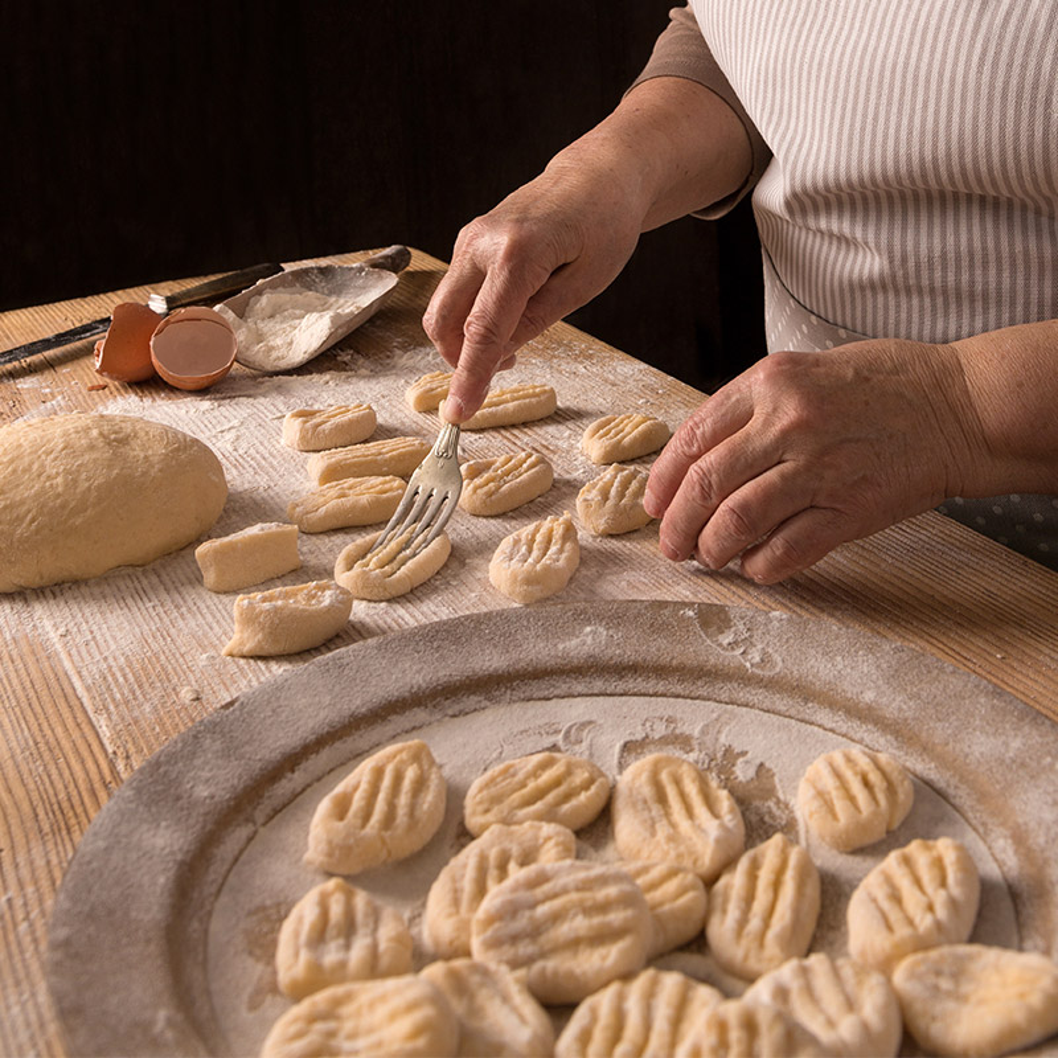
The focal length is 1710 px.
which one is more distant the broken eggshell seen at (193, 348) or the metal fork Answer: broken eggshell
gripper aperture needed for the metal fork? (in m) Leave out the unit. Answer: 0.028
